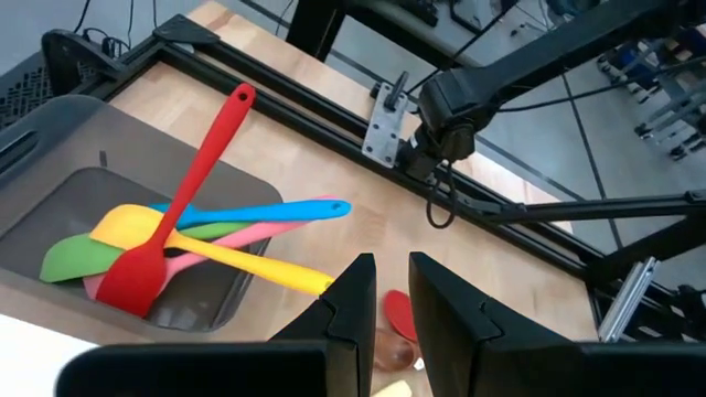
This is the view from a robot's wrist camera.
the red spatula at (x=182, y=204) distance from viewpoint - 26.4 centimetres
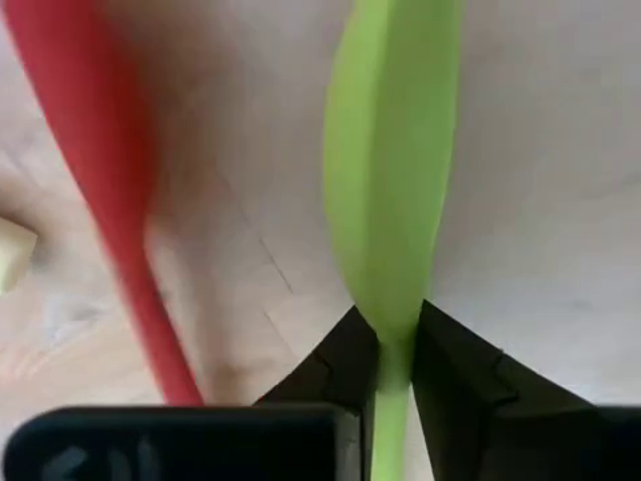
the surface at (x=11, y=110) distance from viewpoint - 9.8 centimetres
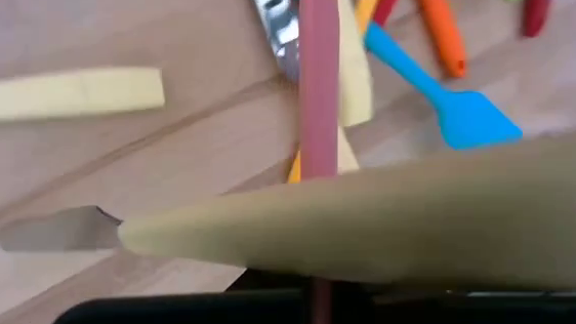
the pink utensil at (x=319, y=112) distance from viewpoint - 7.2 centimetres
